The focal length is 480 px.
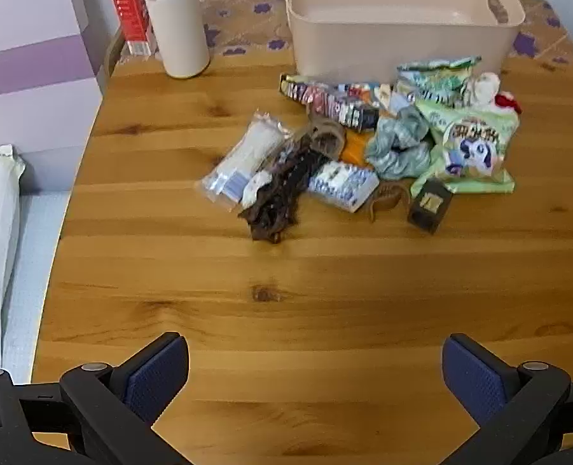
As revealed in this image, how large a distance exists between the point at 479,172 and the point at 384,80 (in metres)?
0.175

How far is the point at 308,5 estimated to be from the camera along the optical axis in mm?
636

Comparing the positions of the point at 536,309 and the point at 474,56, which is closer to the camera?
the point at 536,309

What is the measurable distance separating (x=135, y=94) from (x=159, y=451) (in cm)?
60.8

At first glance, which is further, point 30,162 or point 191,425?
point 30,162

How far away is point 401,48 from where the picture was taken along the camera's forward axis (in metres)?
0.501

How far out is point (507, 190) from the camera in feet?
1.602

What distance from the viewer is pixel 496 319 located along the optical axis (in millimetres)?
419

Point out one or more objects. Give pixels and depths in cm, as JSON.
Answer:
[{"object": "beige bin", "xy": [401, 2], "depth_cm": 63.4}, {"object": "worktop", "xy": [318, 307], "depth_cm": 43.9}]

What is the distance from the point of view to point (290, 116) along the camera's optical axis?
1.837 feet

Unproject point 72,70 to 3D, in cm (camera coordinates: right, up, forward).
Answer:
(-37.9, 28.1, 73.0)

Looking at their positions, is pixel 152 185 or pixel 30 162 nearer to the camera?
pixel 152 185

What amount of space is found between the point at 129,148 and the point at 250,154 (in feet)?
0.528

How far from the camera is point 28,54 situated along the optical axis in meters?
0.693

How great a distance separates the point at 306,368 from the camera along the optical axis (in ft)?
1.347

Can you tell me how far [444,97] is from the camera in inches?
18.71

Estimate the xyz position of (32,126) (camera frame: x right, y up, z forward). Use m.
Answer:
(-0.512, 0.210, 0.831)

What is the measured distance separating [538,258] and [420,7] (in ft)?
1.391
